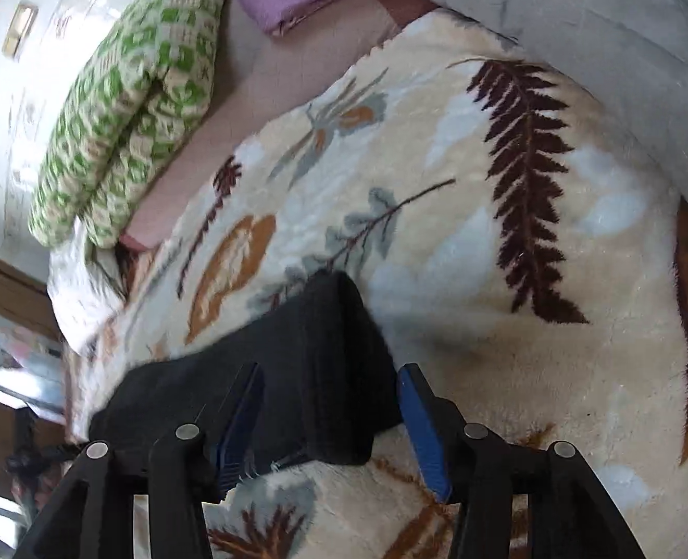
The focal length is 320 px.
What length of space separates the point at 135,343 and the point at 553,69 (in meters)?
0.62

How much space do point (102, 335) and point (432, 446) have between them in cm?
84.4

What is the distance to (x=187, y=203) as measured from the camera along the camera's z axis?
508 millimetres

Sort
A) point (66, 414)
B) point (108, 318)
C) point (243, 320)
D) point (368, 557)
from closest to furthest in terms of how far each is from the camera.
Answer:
point (368, 557), point (243, 320), point (108, 318), point (66, 414)

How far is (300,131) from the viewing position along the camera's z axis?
0.35m

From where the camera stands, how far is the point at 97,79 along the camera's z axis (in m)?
0.23

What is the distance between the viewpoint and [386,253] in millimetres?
190

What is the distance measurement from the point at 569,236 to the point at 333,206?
0.17 meters

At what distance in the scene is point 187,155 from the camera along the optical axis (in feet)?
1.43

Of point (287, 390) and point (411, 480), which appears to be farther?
point (287, 390)

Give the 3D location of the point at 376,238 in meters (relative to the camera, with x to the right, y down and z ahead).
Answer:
(0.020, -0.025, 0.199)

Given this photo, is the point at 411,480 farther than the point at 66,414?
No

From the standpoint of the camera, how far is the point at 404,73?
26.1 cm

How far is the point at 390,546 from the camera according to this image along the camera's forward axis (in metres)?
0.11

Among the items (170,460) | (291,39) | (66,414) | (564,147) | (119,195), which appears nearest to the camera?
(170,460)

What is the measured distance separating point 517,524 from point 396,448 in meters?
0.07

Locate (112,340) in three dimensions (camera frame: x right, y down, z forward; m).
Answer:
(-0.505, 0.131, 0.559)

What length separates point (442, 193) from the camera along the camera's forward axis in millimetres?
180

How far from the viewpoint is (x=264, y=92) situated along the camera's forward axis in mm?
374

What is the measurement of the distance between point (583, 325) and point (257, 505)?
213 millimetres

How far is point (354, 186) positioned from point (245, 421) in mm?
190

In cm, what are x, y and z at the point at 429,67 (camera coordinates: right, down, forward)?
(8.0, -19.2, 23.8)

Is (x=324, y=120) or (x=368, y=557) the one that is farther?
(x=324, y=120)
